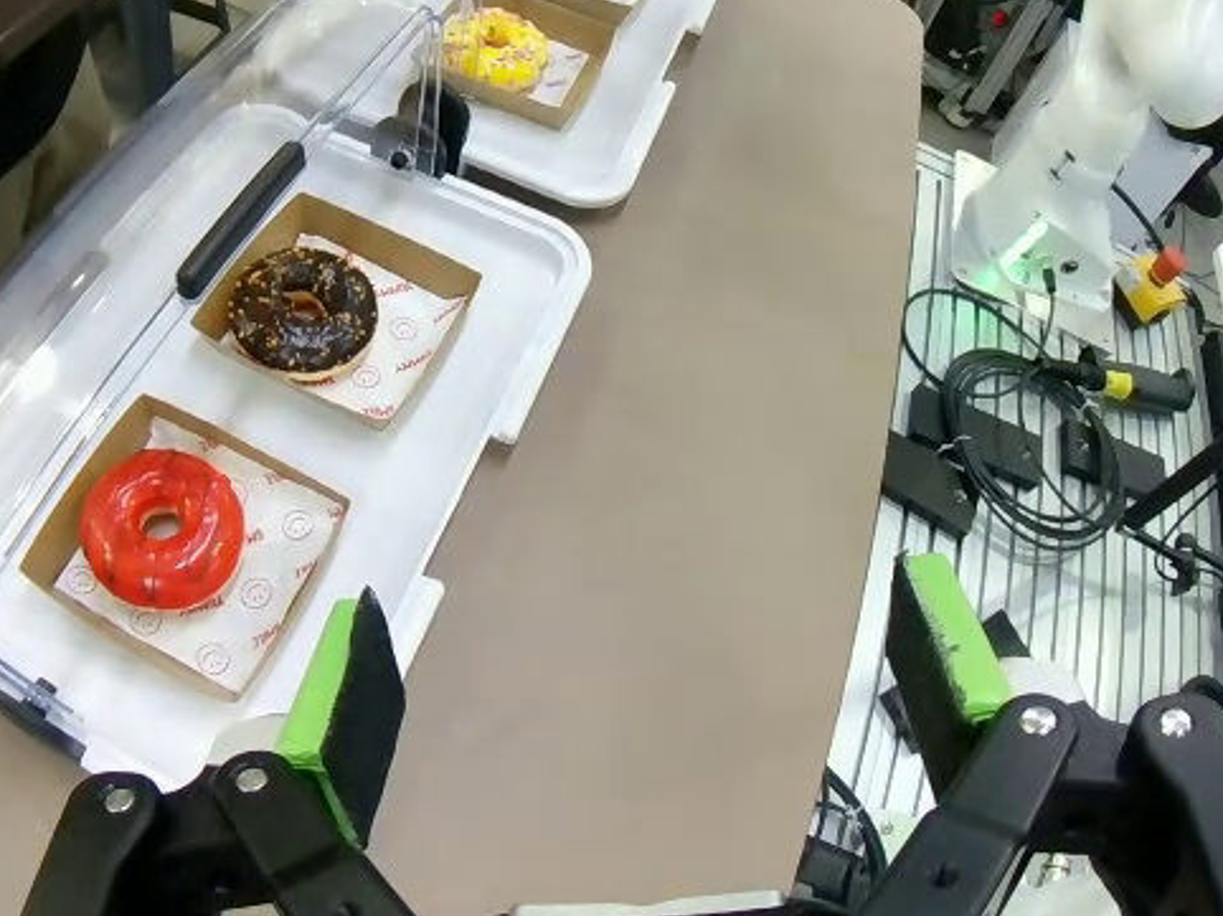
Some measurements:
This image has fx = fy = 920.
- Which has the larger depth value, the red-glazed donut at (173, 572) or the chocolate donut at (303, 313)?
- the chocolate donut
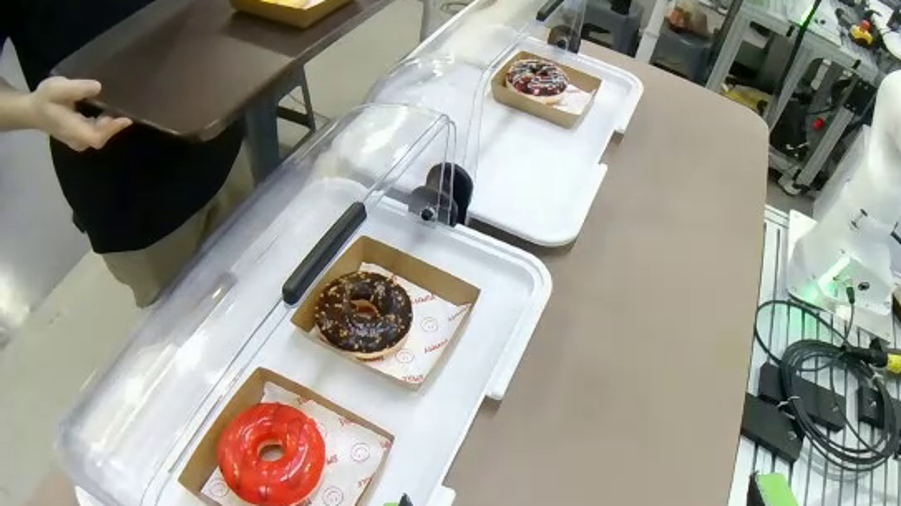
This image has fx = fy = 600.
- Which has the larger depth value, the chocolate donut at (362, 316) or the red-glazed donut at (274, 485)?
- the chocolate donut
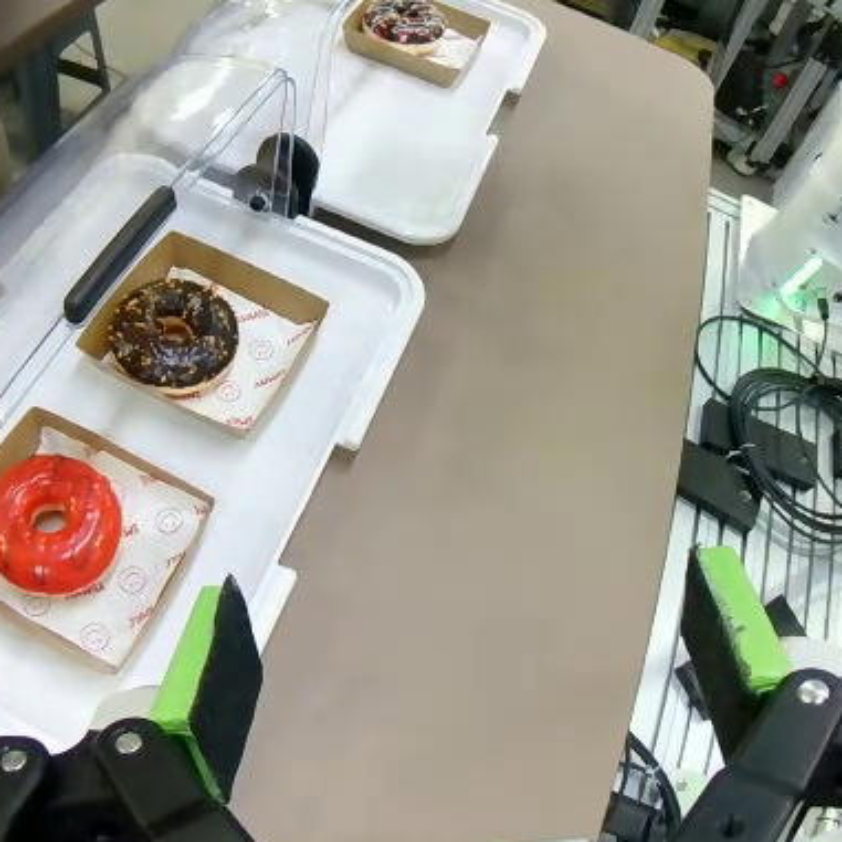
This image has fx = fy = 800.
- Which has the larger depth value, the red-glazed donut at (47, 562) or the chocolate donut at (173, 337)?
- the chocolate donut
